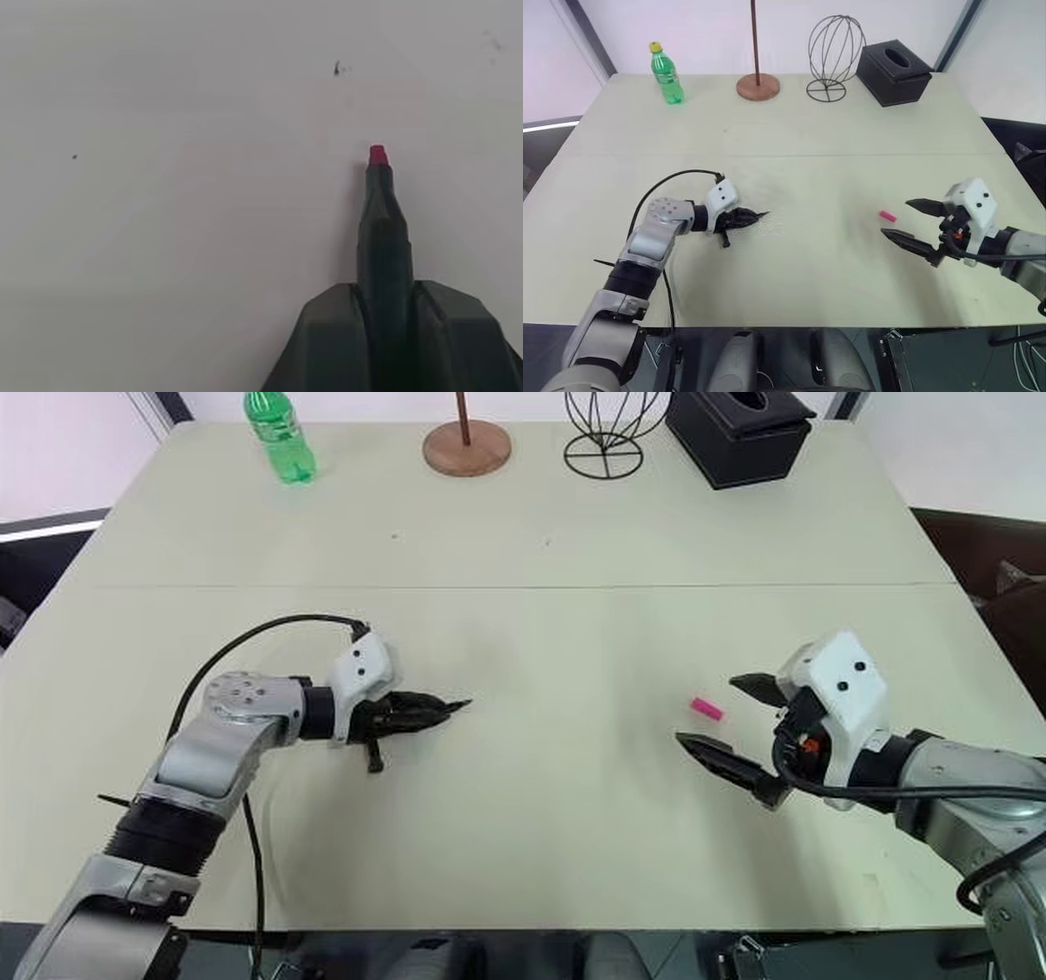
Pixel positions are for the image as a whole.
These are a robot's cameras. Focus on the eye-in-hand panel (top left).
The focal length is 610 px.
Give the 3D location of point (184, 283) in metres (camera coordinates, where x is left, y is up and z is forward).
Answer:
(0.014, -0.016, 0.109)

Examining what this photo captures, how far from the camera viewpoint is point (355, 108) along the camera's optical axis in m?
0.127

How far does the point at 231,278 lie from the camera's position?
109 mm

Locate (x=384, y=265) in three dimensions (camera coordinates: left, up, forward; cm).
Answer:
(-1.8, -1.0, 8.8)

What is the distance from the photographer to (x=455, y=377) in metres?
0.064

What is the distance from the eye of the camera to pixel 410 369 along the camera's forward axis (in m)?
0.077

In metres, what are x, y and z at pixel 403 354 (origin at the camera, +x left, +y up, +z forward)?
(-0.019, -0.022, 0.079)

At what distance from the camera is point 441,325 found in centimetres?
7.1

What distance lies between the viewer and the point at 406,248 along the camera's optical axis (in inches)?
3.53

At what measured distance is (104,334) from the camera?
0.345 ft

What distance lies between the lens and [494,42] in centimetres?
13.3

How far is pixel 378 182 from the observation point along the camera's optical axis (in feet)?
0.333

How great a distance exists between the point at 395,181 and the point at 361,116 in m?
0.017
